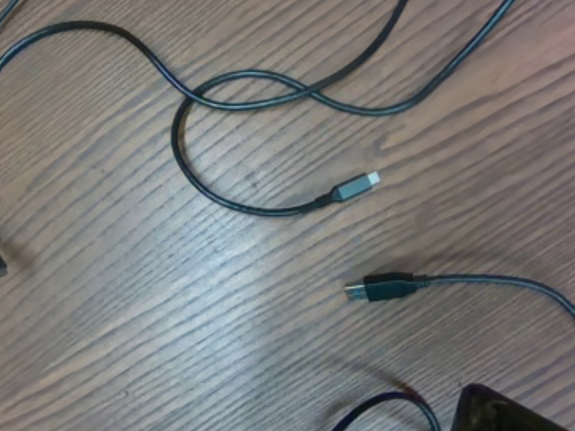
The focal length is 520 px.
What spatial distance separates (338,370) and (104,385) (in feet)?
0.509

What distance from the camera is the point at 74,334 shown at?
0.337 metres

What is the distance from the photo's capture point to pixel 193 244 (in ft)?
1.116

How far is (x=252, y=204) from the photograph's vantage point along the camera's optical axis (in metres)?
0.341

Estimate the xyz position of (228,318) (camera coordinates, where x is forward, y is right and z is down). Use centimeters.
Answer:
(33.7, -4.0, 6.7)

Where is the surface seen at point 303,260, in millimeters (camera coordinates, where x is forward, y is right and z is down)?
(339, 9, 29)

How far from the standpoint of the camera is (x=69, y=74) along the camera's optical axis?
1.144 feet

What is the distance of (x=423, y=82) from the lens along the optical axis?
34.5cm

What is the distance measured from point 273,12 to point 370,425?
0.273 metres

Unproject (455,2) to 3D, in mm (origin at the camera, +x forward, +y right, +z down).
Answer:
(348, 103, -134)

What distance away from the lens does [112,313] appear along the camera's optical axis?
0.338m

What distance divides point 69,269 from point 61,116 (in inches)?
4.28

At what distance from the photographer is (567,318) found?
1.099 feet

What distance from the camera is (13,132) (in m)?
0.347

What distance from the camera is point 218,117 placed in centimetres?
34.5

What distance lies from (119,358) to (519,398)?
249 mm

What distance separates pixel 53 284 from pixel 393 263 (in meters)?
0.227

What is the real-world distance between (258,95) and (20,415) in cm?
27.5
